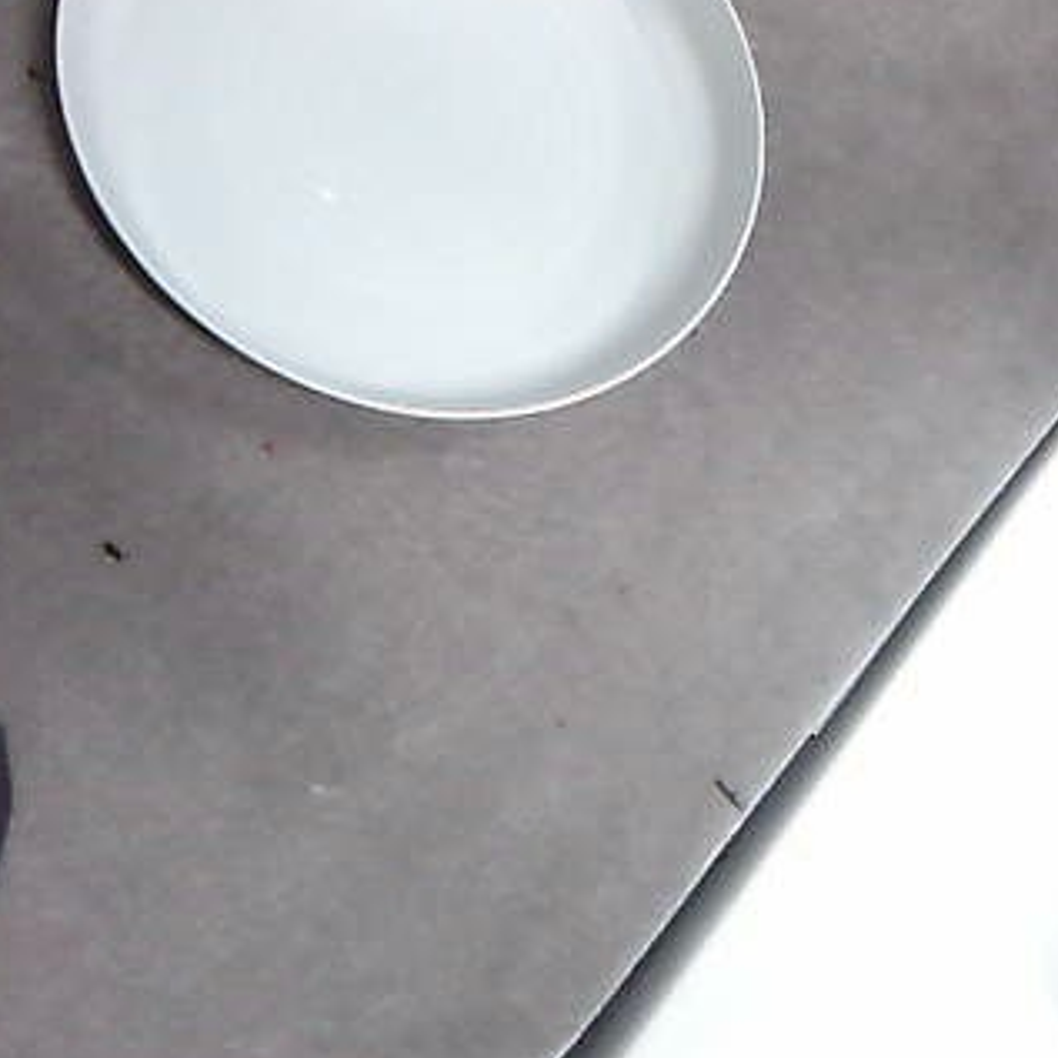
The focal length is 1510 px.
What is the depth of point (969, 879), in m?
0.389
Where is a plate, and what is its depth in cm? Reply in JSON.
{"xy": [415, 81], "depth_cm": 40.9}
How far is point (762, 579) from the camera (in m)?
0.399
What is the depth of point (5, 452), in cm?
34.8
